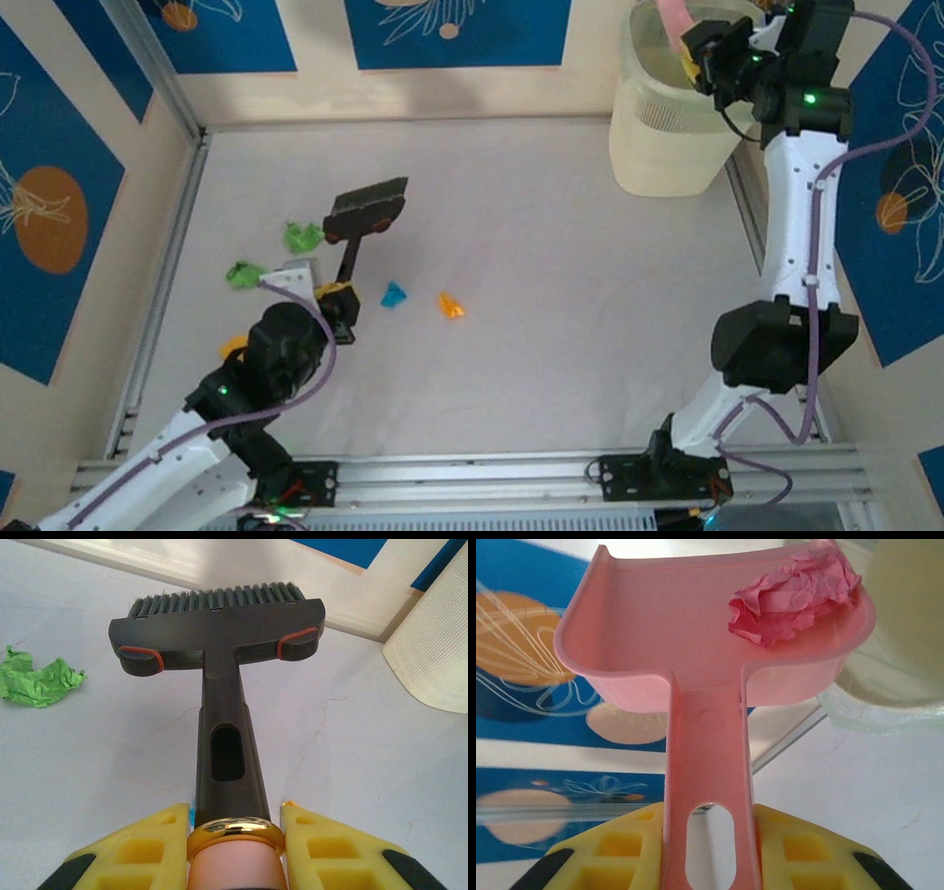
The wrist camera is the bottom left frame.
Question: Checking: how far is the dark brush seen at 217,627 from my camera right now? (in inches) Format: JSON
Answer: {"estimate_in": 7.0}

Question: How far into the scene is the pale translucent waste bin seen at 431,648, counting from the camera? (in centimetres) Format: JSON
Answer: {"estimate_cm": 54.1}

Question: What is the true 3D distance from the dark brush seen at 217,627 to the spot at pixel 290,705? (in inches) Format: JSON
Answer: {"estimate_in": 10.8}

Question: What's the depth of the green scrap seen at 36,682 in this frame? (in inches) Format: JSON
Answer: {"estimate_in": 11.2}

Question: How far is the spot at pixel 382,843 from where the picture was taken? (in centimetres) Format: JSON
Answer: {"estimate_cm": 6.9}

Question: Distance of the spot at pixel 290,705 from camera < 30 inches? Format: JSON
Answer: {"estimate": true}

